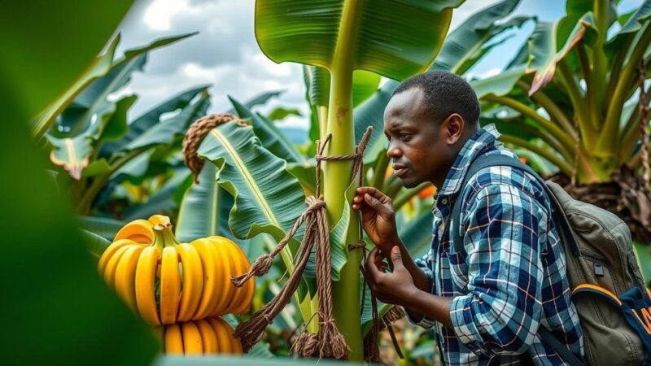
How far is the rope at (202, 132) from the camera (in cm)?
198.4
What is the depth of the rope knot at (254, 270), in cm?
138.3
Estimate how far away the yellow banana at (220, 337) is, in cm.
144.9
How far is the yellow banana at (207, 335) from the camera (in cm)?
141.6
